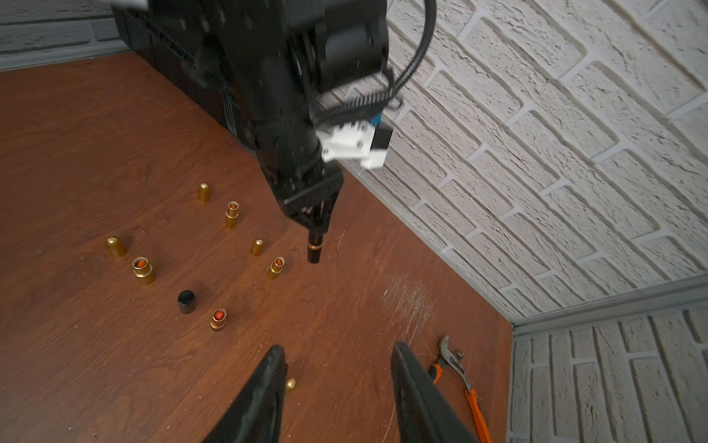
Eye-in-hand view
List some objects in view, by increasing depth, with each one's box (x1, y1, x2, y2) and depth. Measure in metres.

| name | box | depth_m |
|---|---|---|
| black cylindrical cap | [308, 231, 323, 263] | 0.317 |
| brass cylindrical fitting | [132, 257, 154, 285] | 0.328 |
| brass cylindrical fitting | [210, 308, 226, 330] | 0.330 |
| black cylindrical cap | [178, 290, 195, 314] | 0.341 |
| brass cylindrical fitting | [105, 236, 126, 258] | 0.345 |
| brass cylindrical fitting | [267, 257, 285, 279] | 0.421 |
| brass cylindrical fitting | [198, 182, 211, 202] | 0.442 |
| orange-handled pliers | [429, 335, 492, 443] | 0.509 |

